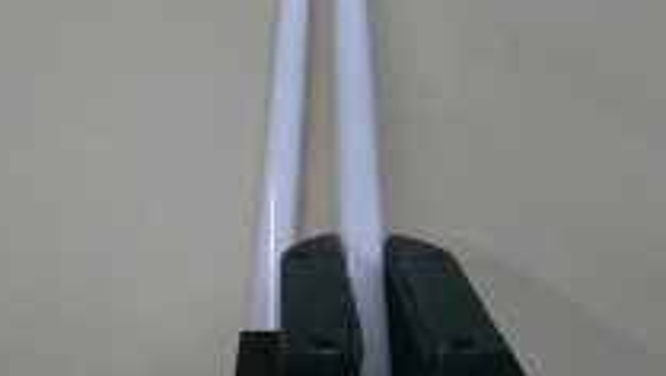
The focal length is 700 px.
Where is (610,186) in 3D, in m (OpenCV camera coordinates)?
(0.049, 0.000, 0.125)

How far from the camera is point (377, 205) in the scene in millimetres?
108

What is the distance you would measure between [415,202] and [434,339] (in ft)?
0.169

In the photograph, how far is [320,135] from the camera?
0.133 meters

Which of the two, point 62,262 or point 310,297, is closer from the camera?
point 310,297

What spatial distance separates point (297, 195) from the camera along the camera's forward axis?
0.391 ft

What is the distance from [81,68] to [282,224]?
6.3 centimetres

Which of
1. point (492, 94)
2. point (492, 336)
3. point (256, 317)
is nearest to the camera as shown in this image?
point (492, 336)

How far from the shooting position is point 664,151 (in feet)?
0.421

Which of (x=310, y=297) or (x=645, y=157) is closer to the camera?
(x=310, y=297)

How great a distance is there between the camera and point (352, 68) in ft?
0.449

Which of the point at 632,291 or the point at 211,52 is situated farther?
the point at 211,52

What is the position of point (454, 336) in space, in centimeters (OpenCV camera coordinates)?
(1.3, 1.6, 7.5)

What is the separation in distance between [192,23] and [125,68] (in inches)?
0.67

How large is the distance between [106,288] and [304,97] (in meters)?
0.052

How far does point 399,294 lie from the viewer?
0.087 meters

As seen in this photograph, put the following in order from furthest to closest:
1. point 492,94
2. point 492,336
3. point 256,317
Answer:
point 492,94
point 256,317
point 492,336

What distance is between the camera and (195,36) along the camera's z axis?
14.6 cm

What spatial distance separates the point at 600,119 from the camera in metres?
0.132

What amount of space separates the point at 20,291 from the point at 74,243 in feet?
0.042

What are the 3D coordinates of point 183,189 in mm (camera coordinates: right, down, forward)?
(-28, 0, 129)

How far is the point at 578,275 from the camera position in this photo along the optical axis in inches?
4.63

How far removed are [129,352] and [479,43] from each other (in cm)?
8.9
